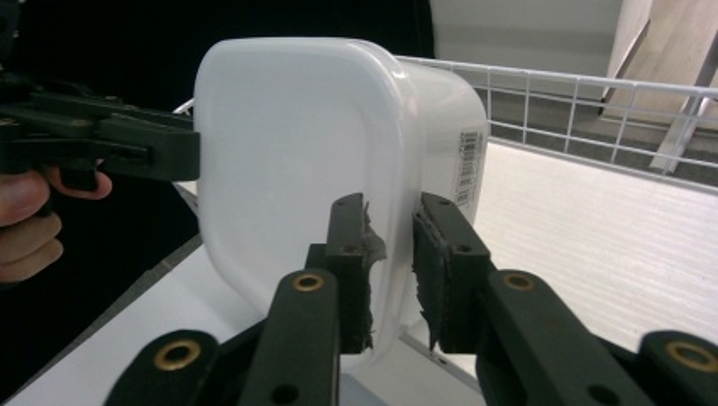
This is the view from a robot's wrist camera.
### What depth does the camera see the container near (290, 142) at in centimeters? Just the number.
15.3

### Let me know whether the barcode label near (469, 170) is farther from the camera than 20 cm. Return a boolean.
False

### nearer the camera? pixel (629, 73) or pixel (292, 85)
pixel (292, 85)

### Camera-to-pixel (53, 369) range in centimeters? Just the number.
45.3

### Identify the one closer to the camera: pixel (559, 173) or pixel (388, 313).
pixel (388, 313)

